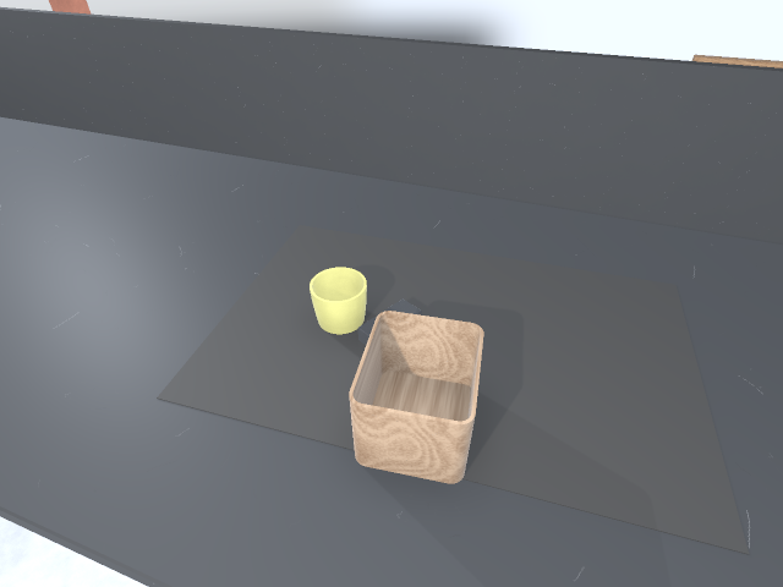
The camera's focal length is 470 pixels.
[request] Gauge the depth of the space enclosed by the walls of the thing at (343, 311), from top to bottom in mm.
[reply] 49mm.
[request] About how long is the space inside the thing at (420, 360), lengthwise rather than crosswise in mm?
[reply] 104mm.
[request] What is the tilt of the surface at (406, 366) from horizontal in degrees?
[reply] 90 degrees.
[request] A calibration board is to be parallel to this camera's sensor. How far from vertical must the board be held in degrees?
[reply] 40 degrees.
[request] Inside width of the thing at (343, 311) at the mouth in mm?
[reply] 57mm.
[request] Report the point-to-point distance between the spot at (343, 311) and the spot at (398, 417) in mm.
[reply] 180mm.
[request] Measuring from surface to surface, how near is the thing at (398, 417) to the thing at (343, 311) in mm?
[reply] 67mm.
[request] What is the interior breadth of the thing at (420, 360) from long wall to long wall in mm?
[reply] 92mm.
